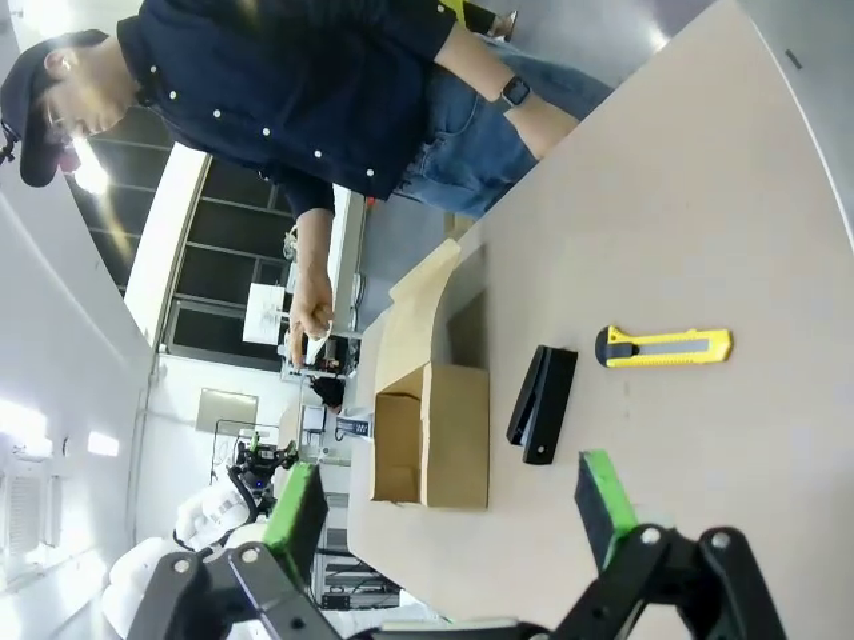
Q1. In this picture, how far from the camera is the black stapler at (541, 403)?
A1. It's 461 millimeters away.

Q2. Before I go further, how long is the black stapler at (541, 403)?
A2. Approximately 120 millimeters.

